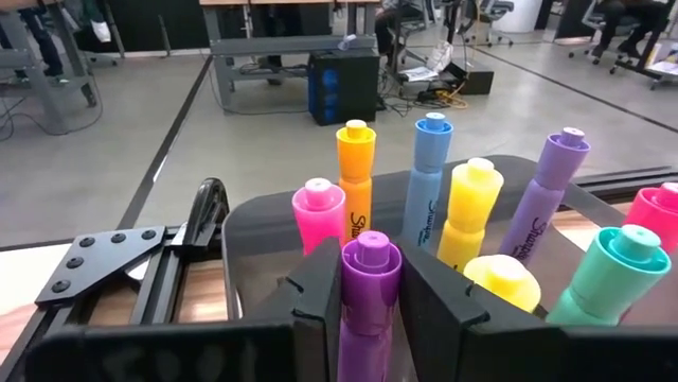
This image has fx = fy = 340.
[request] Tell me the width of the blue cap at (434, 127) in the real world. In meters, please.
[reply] Somewhere near 0.016 m.
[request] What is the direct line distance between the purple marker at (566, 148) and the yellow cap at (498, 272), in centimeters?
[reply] roughly 10.2 cm
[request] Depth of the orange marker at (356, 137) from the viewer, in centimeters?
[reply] Roughly 16.0 cm from the viewpoint.
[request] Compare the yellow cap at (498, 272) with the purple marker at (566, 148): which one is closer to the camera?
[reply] The yellow cap, by the look of it.
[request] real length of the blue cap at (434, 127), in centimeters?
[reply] I'd put the blue cap at (434, 127) at 3.0 cm.
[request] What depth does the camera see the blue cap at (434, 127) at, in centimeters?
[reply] The depth is 16.9 cm.
